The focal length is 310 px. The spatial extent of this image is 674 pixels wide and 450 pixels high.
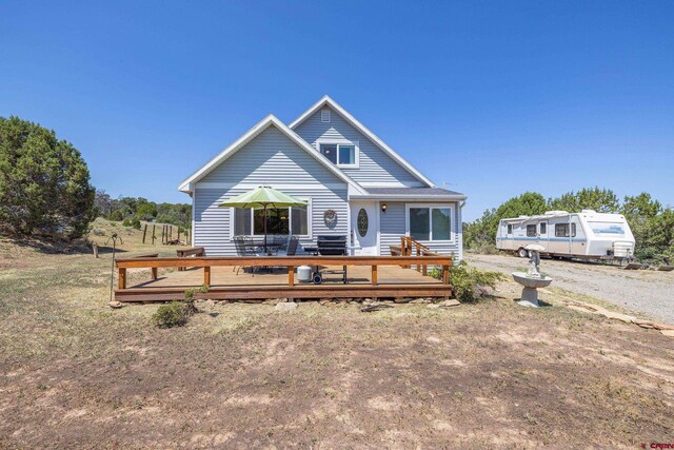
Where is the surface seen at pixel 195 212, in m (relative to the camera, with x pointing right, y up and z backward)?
(-4.91, 0.44, -10.80)

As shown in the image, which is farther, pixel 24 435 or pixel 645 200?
pixel 645 200

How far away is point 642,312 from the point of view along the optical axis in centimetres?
755

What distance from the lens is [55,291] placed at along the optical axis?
27.1 ft

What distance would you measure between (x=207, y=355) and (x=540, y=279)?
708 cm

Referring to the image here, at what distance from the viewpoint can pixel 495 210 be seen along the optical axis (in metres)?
34.8

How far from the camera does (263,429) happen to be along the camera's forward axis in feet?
9.63

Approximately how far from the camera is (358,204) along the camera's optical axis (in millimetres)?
12016

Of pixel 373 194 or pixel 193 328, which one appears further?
pixel 373 194

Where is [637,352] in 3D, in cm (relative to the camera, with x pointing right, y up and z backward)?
(472, -200, -489)

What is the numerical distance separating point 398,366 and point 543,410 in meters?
1.66

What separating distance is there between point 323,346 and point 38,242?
22.8 m

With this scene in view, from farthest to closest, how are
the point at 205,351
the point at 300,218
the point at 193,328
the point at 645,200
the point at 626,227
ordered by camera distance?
the point at 645,200, the point at 626,227, the point at 300,218, the point at 193,328, the point at 205,351

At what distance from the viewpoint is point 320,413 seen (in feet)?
10.4

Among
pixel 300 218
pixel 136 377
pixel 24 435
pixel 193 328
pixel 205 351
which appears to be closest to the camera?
pixel 24 435

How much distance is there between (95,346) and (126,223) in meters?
32.4

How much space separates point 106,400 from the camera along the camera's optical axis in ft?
11.2

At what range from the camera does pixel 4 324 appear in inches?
226

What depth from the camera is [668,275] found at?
47.0 ft

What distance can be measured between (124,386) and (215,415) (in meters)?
1.44

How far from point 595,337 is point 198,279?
871 cm

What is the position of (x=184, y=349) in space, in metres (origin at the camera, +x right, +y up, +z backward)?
(-2.35, -1.92, -4.82)

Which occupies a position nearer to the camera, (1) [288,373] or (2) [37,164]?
(1) [288,373]
